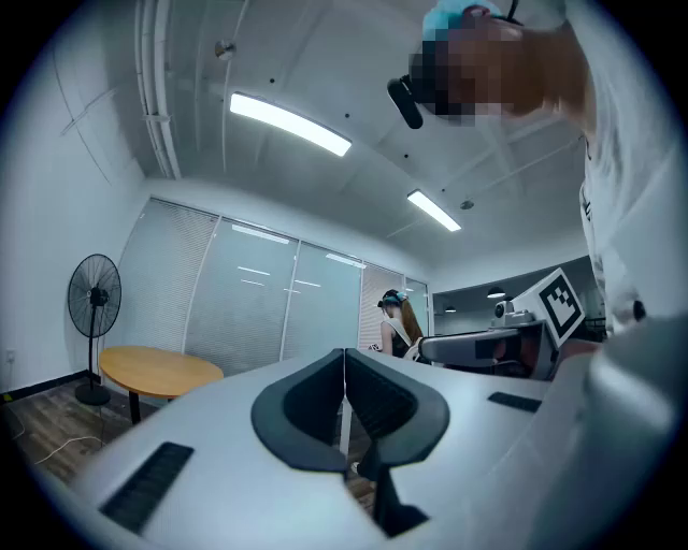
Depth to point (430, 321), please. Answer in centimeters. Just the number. 331
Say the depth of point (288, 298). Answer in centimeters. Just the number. 191
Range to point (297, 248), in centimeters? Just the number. 212
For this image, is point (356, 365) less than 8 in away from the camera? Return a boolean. True
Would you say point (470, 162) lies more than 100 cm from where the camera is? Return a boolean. True
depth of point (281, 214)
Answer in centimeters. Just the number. 211
